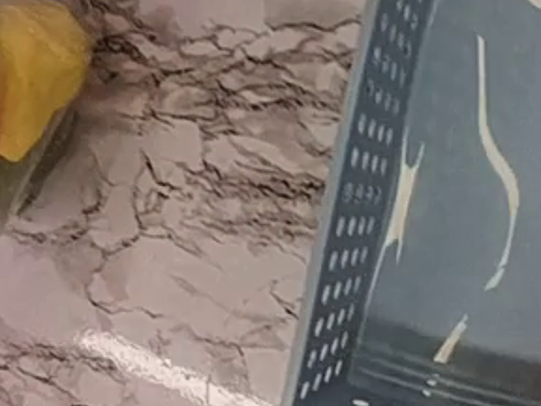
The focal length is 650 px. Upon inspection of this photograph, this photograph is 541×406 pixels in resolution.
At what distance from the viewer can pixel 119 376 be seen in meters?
0.396

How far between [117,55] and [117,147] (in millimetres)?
59

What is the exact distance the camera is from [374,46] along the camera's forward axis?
263 mm

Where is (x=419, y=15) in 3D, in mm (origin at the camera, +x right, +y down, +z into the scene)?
(76, -95, 315)

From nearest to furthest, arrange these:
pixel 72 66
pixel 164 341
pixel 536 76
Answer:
1. pixel 536 76
2. pixel 72 66
3. pixel 164 341

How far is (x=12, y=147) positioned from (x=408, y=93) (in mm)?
211

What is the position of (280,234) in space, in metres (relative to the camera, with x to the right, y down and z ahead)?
(0.006, 0.017, 0.358)

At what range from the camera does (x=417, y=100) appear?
1.077 feet

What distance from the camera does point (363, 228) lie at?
1.000 feet

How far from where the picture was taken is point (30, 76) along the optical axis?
318 mm

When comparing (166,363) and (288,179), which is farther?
(166,363)

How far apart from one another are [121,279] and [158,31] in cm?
15.4

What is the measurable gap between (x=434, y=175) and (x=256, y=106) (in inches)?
4.27

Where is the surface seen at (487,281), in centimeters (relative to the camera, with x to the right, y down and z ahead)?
(10.8, 4.1, 31.5)

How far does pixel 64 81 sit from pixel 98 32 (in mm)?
85

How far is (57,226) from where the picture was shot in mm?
415

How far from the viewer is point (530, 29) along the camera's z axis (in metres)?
0.307

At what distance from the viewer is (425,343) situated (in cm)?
32.6

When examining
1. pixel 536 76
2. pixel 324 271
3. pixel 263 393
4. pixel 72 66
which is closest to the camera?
pixel 324 271

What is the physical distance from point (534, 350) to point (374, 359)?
0.273ft

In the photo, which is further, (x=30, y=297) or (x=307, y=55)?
(x=30, y=297)

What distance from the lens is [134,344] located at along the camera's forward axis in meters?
0.392
